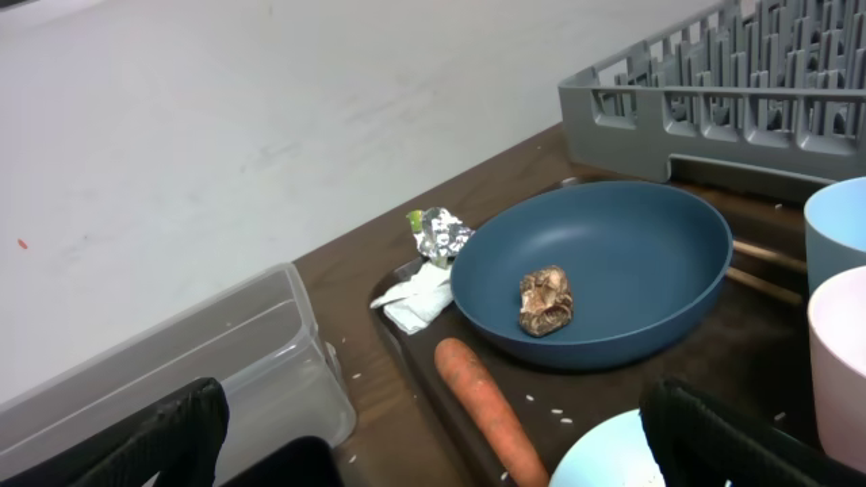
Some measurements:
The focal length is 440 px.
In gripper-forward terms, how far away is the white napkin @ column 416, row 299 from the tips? ~0.271 meters.
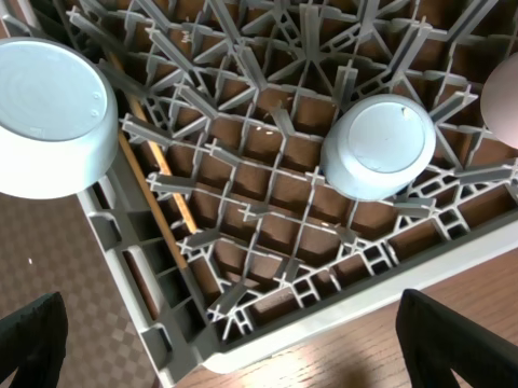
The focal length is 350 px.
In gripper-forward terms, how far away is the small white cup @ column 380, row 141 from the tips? ~0.133 meters.
